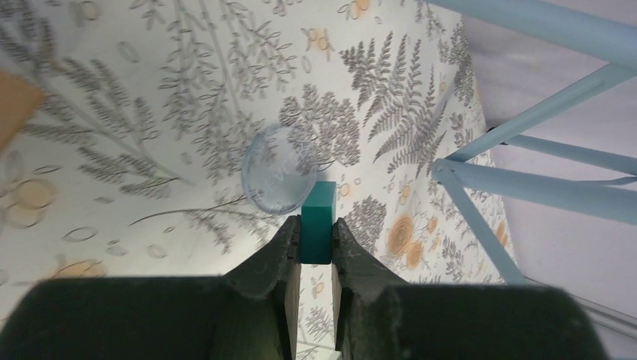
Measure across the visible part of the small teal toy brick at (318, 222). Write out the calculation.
True size ≈ 1.3 cm
Endpoints: (301, 221), (332, 223)
Size in the image = sqrt((332 - 301)^2 + (223 - 221)^2) = 31 px
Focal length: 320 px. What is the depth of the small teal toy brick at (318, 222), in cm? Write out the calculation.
Distance from the camera = focal length * true size / size in the image = 320 * 1.3 / 31 = 13.4 cm
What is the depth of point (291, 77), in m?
0.177
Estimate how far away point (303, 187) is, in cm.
20.0
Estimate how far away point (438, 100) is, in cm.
28.8
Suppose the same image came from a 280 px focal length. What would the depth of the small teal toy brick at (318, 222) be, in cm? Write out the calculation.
Distance from the camera = focal length * true size / size in the image = 280 * 1.3 / 31 = 11.7 cm
